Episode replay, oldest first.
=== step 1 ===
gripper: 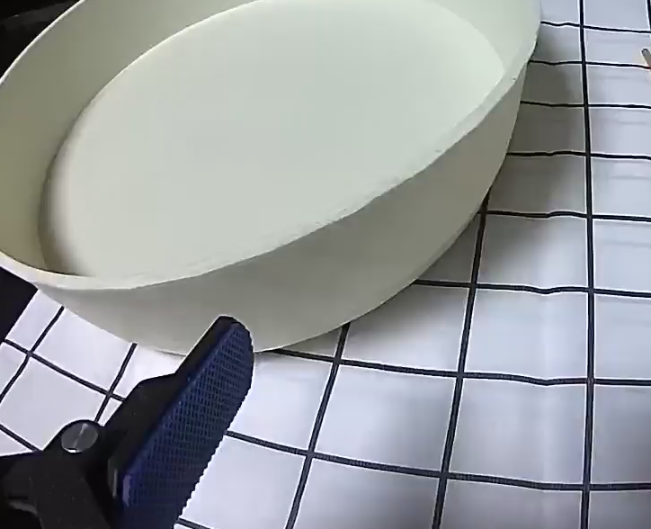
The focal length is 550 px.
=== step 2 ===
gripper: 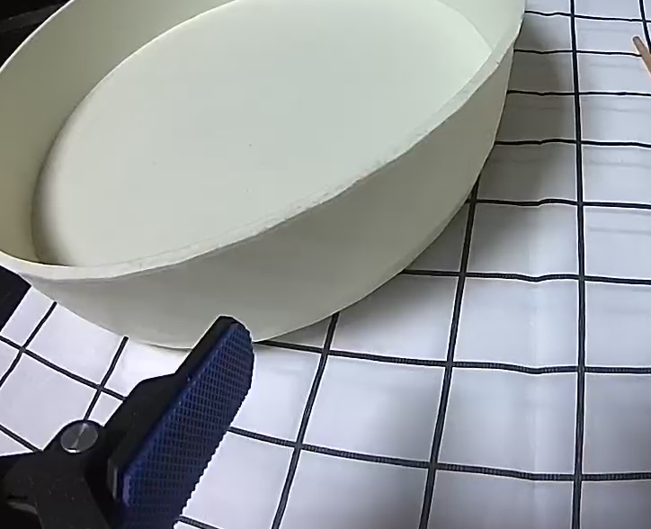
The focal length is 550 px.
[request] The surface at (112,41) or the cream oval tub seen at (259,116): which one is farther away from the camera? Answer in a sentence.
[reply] It would be the surface at (112,41).
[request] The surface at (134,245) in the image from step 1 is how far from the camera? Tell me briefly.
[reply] About 24.4 cm.
